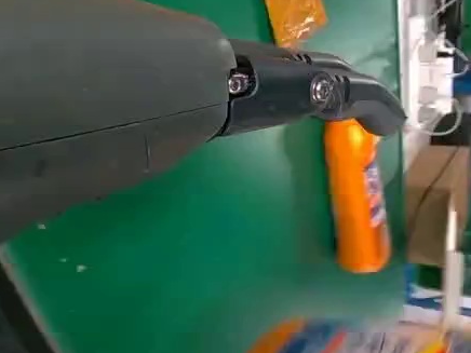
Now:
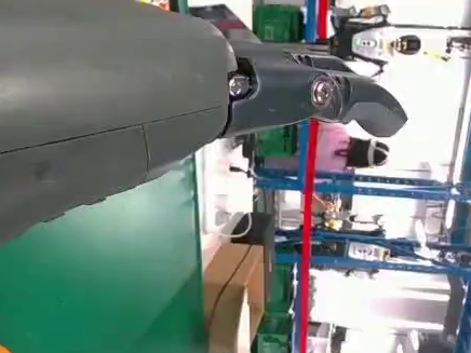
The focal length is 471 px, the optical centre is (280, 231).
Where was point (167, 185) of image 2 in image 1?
[370, 74]
